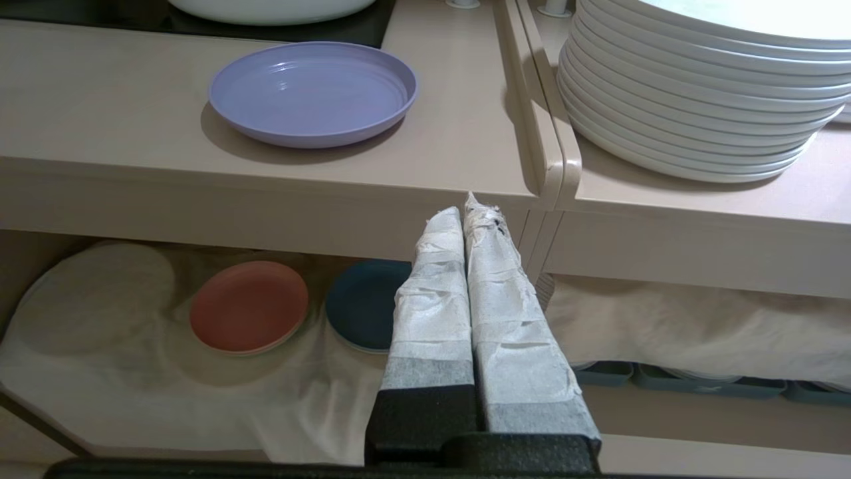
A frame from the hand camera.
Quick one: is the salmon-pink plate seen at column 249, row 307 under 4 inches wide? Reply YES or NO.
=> NO
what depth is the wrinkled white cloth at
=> 26.5 inches
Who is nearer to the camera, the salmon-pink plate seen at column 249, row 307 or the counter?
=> the counter
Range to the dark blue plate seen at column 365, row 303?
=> 29.5 inches
